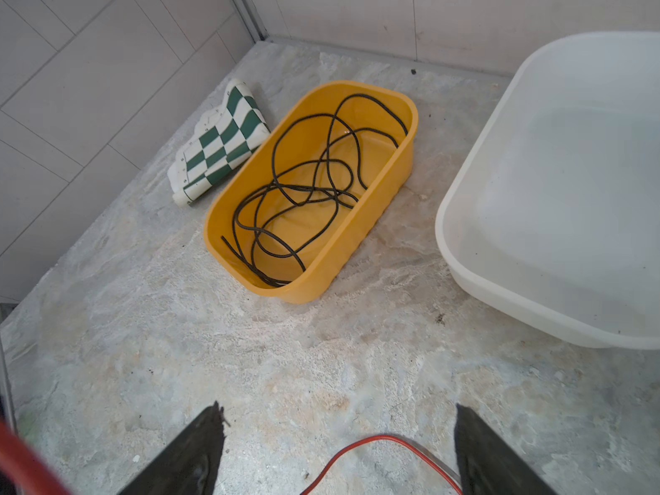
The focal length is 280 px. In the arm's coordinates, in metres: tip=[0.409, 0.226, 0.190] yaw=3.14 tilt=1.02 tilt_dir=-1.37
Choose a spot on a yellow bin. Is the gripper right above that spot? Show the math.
Yellow bin: pixel (369, 117)
Spot straight below the gripper: (397, 431)
Offset right in the picture ≈ 0.008 m (measured parallel to the ground, though from here the point appears left of the landing spot)
Offset up in the picture ≈ 0.318 m
Picture right, in the arm's axes = (cos(yaw), sin(yaw)) = (cos(3.14), sin(3.14)) = (-1.000, 0.002)
Picture up, in the arm's axes = (-sin(yaw), cos(yaw)) = (-0.002, -1.000)
Move = offset right × picture right + offset up × picture up = 0.008 × (-1.000, 0.002) + 0.318 × (-0.002, -1.000) = (-0.009, -0.318) m
New position = tip + move = (0.409, 0.226) + (-0.009, -0.318) = (0.400, -0.092) m
Distance to move = √((-0.009)² + (-0.318)²) = 0.318 m
Lined up (within 0.02 m)? 0.318 ≥ 0.02, so no
